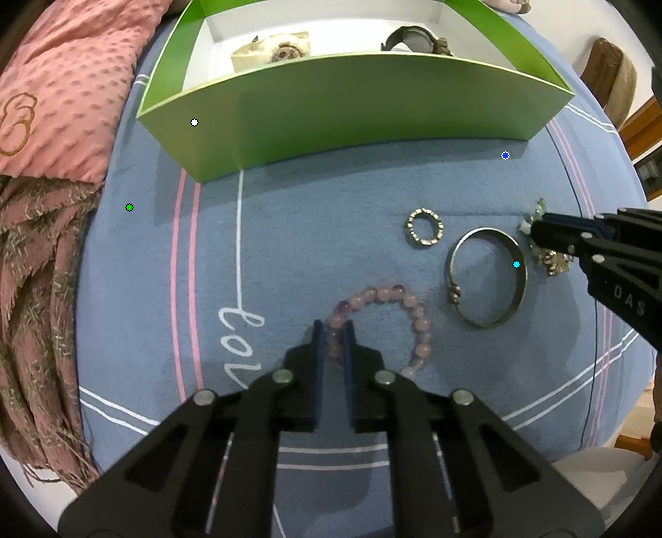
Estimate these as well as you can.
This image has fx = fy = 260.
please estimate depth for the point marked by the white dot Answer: 93 mm.
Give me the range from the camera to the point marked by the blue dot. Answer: 154 mm.
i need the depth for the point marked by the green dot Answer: 143 mm.
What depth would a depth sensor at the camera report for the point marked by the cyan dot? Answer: 138 mm.
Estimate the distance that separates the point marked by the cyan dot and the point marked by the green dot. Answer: 278 mm.
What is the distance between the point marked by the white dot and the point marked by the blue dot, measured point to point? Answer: 212 mm.
